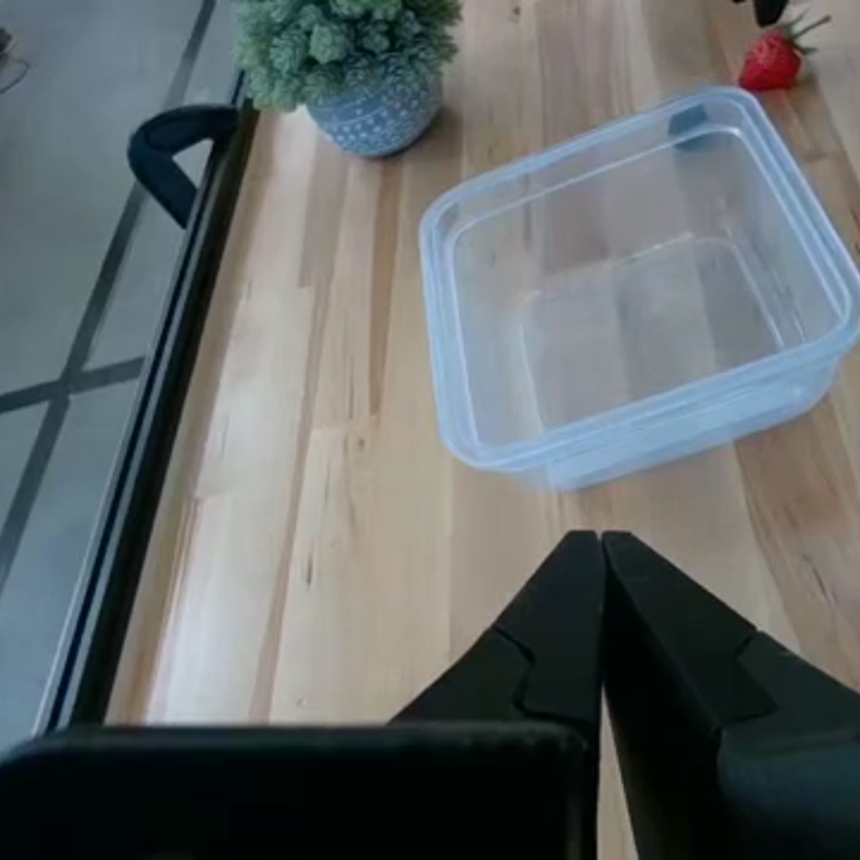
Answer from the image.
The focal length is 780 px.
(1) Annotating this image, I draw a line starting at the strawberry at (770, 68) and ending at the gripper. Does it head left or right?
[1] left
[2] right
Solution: 1
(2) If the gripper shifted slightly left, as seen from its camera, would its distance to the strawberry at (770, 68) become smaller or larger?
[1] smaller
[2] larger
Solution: 2
